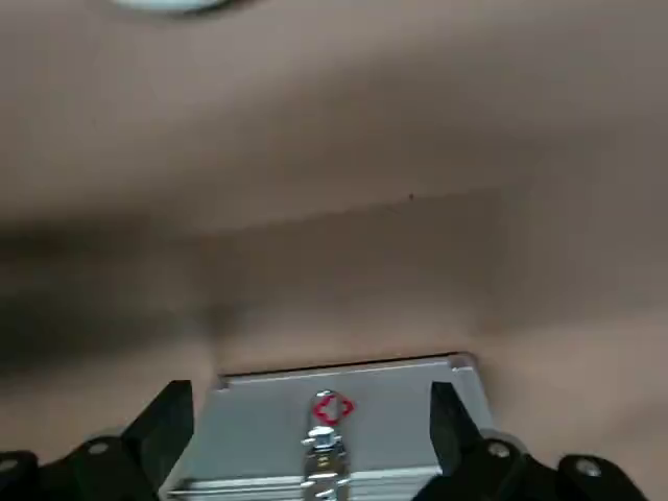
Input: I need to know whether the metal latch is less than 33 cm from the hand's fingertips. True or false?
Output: True.
